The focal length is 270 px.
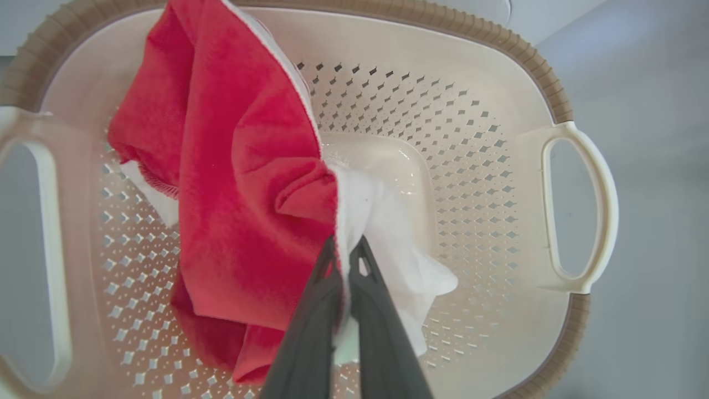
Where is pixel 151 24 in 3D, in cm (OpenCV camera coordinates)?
(-8.7, -7.3, 11.3)

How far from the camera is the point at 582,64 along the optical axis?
388 millimetres

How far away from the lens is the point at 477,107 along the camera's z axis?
194 millimetres

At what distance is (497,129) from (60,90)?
0.240 meters

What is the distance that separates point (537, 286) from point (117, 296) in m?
0.257

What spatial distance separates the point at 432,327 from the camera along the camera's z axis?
8.28 inches

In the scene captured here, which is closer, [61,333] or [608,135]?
[61,333]

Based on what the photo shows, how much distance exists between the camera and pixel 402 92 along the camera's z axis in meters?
0.205

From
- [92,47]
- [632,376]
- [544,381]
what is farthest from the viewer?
[632,376]

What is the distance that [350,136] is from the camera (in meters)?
0.256

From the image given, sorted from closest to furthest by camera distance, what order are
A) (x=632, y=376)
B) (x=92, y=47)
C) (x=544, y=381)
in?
1. (x=92, y=47)
2. (x=544, y=381)
3. (x=632, y=376)

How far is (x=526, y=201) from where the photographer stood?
185 mm

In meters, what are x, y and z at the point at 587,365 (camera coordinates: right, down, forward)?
(0.323, 0.237, 0.354)

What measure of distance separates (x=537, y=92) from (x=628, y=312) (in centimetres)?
43.9

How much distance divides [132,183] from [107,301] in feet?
0.223

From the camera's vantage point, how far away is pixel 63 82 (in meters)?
0.105

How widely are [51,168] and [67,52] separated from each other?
0.166ft

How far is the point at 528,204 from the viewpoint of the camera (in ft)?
0.603

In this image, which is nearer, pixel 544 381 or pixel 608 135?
pixel 544 381

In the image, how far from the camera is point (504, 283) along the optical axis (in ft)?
0.640

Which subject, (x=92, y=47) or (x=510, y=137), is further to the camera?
(x=510, y=137)

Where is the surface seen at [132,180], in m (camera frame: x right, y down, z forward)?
(-0.133, -0.008, 0.160)

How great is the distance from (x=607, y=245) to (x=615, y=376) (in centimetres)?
40.7
